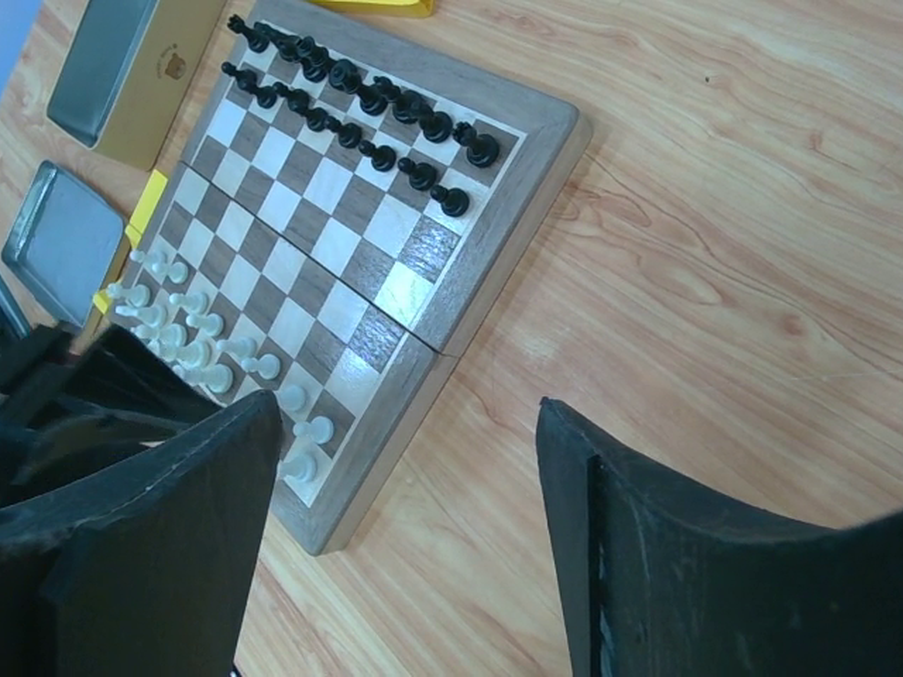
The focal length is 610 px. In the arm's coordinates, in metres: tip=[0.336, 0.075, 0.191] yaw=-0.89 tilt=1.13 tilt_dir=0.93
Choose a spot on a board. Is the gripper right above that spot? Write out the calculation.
Board: pixel (342, 274)
Going straight down, the gripper lands at: (593, 429)
Error right in the image ≈ -0.140 m
Error up in the image ≈ 0.096 m
Image right, in the arm's axes = (cos(yaw), sin(yaw)) = (cos(-0.89), sin(-0.89)) = (0.629, -0.777)
Image up, in the arm's axes = (-sin(yaw), cos(yaw)) = (0.777, 0.629)
Move = error right · image right + error up · image up = -0.140 · (0.629, -0.777) + 0.096 · (0.777, 0.629) = (-0.013, 0.169) m
Target = tip + move = (0.336, 0.075) + (-0.013, 0.169) = (0.323, 0.244) m
Distance to move = √((-0.013)² + 0.169²) = 0.169 m
Lined up (within 0.02 m)? 0.169 ≥ 0.02, so no
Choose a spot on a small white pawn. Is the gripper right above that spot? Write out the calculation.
Small white pawn: pixel (318, 429)
Going straight down, the gripper lands at: (593, 429)
Error right in the image ≈ -0.155 m
Error up in the image ≈ 0.004 m
Image right, in the arm's axes = (cos(yaw), sin(yaw)) = (cos(-0.89), sin(-0.89)) = (0.629, -0.777)
Image up, in the arm's axes = (-sin(yaw), cos(yaw)) = (0.777, 0.629)
Move = error right · image right + error up · image up = -0.155 · (0.629, -0.777) + 0.004 · (0.777, 0.629) = (-0.094, 0.123) m
Target = tip + move = (0.336, 0.075) + (-0.094, 0.123) = (0.242, 0.198) m
Distance to move = √((-0.094)² + 0.123²) = 0.155 m
Lined up (within 0.02 m)? 0.155 ≥ 0.02, so no
